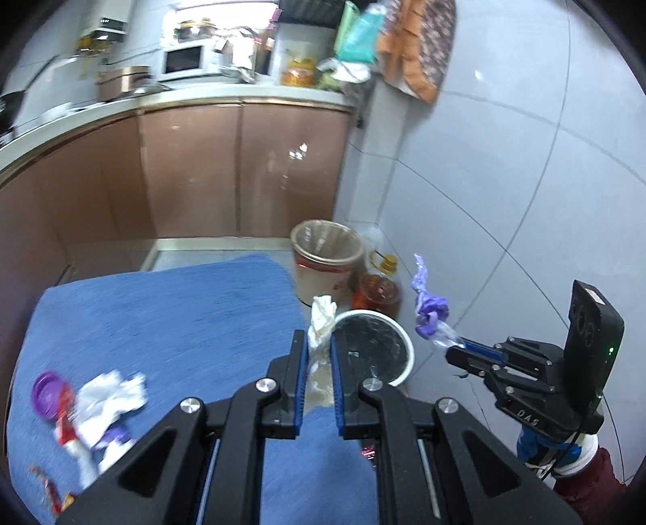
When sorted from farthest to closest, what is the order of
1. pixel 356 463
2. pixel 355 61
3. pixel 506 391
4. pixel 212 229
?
pixel 212 229
pixel 355 61
pixel 356 463
pixel 506 391

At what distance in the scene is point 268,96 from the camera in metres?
0.771

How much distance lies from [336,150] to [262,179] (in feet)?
1.141

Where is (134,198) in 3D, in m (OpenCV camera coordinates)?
(-0.777, -0.309, 0.795)

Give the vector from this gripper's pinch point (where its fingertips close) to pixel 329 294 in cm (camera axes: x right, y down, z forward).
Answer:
(3.8, 5.1, 84.2)

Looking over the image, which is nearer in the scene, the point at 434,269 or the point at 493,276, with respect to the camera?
the point at 493,276

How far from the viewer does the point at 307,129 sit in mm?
900

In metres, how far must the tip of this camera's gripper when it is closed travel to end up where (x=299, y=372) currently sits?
0.045

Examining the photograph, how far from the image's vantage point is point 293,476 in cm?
21.1

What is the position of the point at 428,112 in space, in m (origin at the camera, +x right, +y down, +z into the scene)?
(0.353, -0.519, 0.629)

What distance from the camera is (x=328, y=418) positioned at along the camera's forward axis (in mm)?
275

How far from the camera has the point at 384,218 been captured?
3.237 feet

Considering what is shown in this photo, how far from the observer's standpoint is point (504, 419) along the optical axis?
0.380 m

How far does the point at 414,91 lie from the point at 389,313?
76.7cm

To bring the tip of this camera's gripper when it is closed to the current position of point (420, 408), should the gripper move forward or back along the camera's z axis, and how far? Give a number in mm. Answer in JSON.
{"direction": "back", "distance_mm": 62}

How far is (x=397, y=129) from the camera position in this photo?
0.782 metres

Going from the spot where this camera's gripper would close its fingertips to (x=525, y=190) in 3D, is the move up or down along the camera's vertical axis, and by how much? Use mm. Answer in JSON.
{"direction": "up", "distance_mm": 203}

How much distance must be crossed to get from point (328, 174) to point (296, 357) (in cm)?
107.5

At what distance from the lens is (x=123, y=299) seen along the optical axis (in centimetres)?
34.3

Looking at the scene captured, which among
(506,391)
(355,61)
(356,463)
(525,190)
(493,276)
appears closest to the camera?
(506,391)

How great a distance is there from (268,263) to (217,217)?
0.764 m

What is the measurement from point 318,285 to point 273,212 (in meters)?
0.442

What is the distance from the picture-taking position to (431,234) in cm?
69.3

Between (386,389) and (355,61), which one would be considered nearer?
(386,389)

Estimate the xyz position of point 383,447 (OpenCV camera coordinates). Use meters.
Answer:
(0.017, 0.046, 0.052)

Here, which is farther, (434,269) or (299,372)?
(434,269)

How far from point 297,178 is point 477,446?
1109 millimetres
